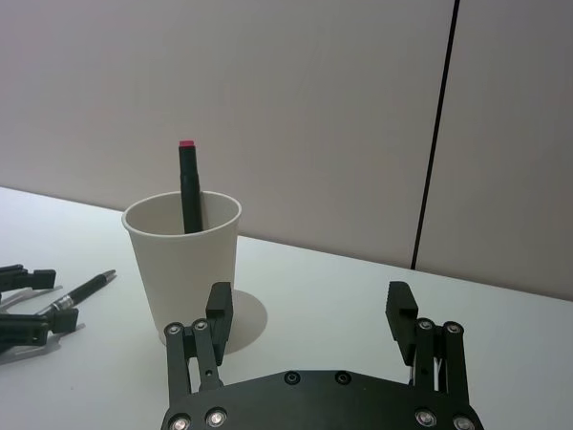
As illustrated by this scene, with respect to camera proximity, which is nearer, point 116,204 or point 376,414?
point 376,414

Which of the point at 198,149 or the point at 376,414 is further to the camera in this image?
the point at 198,149

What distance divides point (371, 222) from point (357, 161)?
7.3 cm

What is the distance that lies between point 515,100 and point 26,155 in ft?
2.24

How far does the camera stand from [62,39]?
0.49 m

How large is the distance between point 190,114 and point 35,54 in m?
0.25

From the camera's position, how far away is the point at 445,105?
358 millimetres

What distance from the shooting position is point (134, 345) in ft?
1.02

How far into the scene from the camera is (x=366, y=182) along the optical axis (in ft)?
1.37

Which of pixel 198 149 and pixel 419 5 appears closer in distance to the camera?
pixel 419 5

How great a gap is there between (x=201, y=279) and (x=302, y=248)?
215 millimetres

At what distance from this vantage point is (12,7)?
19.51 inches

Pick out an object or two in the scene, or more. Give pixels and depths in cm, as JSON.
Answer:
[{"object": "red-tipped marker", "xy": [190, 191], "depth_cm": 31.1}]

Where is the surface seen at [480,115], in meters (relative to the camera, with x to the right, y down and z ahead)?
(0.182, -0.094, 0.350)

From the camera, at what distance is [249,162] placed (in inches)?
18.08

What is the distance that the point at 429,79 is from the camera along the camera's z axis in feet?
1.16

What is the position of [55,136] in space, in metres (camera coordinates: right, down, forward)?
(-0.348, -0.119, 0.561)

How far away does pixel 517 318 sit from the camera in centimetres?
35.3
